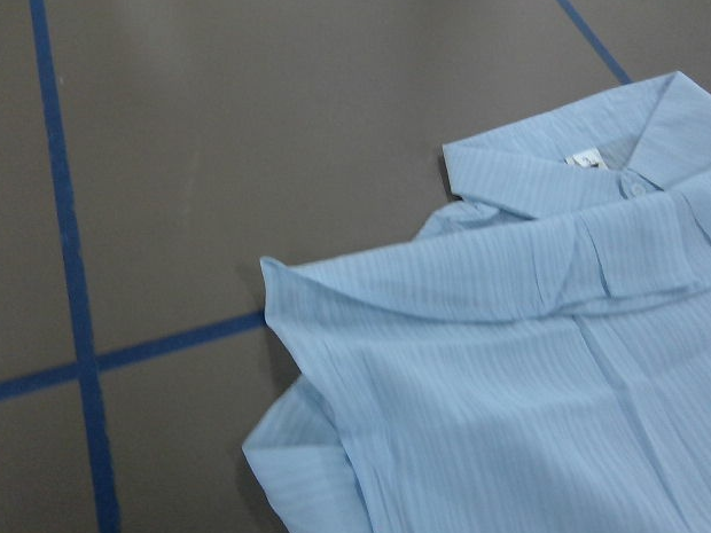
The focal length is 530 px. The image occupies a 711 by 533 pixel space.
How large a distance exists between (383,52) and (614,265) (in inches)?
8.67

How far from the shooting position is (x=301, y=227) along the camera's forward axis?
321 mm

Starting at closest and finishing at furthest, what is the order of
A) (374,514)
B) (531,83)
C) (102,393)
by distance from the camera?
(374,514)
(102,393)
(531,83)

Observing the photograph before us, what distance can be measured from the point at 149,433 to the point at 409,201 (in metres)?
0.198

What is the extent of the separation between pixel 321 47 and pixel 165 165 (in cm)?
14.8

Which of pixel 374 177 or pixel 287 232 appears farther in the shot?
pixel 374 177

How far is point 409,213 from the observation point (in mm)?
333

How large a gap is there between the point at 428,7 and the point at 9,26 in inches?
12.08

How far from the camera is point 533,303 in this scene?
307 millimetres

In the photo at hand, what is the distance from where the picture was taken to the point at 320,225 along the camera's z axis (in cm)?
32.3

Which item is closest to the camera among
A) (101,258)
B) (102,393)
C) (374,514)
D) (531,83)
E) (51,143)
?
(374,514)

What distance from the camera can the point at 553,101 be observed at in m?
0.389

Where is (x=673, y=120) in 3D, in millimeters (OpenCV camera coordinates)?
(230, -105, 385)

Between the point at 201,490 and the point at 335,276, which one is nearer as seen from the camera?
the point at 201,490

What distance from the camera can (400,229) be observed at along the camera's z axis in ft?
1.073

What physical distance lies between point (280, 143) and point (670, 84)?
301 mm

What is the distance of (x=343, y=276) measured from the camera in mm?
290

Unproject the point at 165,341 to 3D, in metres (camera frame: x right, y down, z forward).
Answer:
(-0.100, 0.039, 0.281)

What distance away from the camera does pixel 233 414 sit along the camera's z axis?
26.8cm

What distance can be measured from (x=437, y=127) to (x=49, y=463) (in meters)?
0.299

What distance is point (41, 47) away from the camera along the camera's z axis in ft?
1.198

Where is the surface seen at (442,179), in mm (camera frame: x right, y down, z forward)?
(56, -57, 347)

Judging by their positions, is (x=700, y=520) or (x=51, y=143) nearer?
(x=700, y=520)
